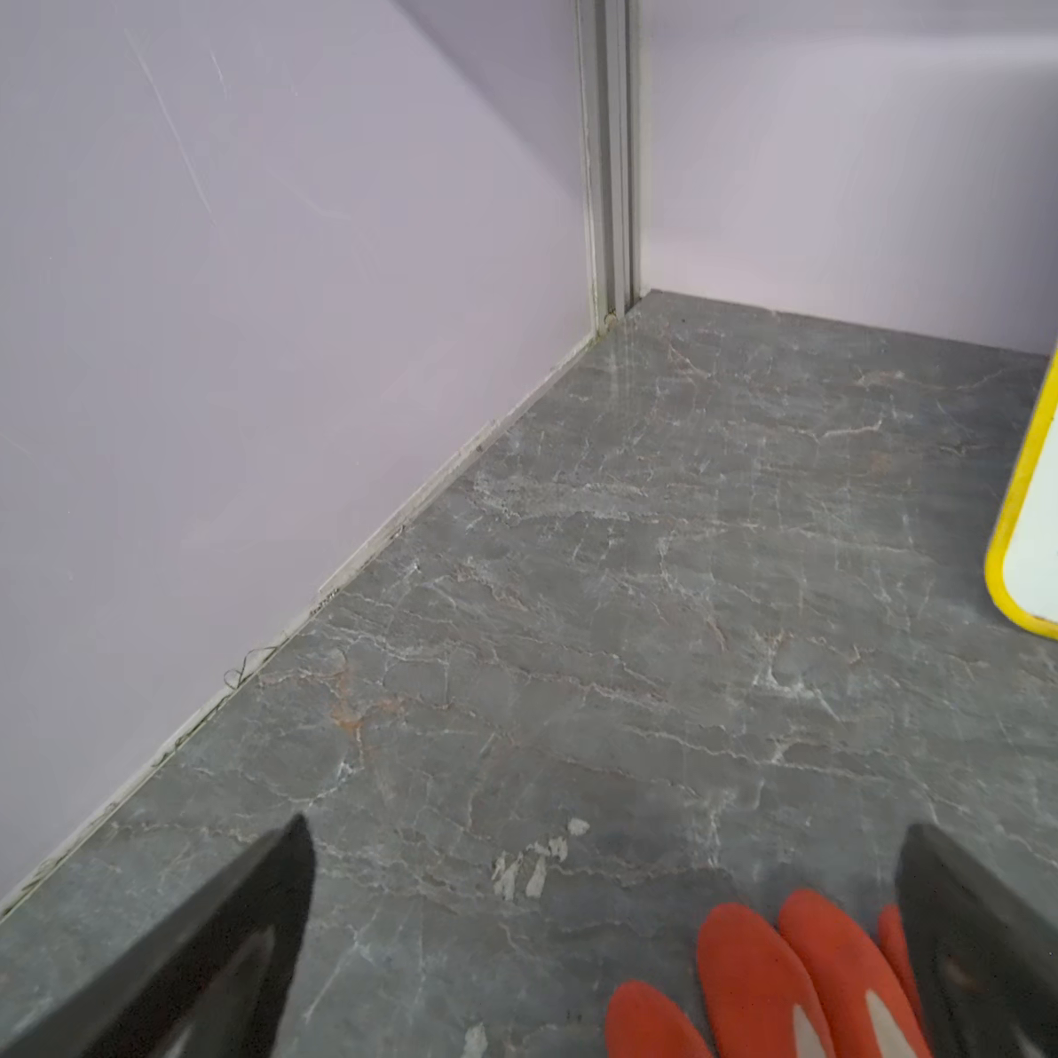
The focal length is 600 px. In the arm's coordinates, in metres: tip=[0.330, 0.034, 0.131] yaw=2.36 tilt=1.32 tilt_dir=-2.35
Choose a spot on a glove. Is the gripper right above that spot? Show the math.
Glove: pixel (789, 977)
Going straight down, the gripper lands at: (599, 1027)
Offset right in the image ≈ 0.051 m
Offset up in the image ≈ 0.007 m
Image right, in the arm's axes = (cos(yaw), sin(yaw)) = (cos(2.36), sin(2.36)) = (-0.710, 0.704)
Image up, in the arm's axes = (-sin(yaw), cos(yaw)) = (-0.704, -0.710)
Move = offset right × image right + offset up × image up = 0.051 × (-0.710, 0.704) + 0.007 × (-0.704, -0.710) = (-0.041, 0.031) m
New position = tip + move = (0.330, 0.034) + (-0.041, 0.031) = (0.289, 0.065) m
Length of the move = √((-0.041)² + 0.031²) = 0.051 m
Lined up (within 0.02 m)? 0.051 ≥ 0.02, so no
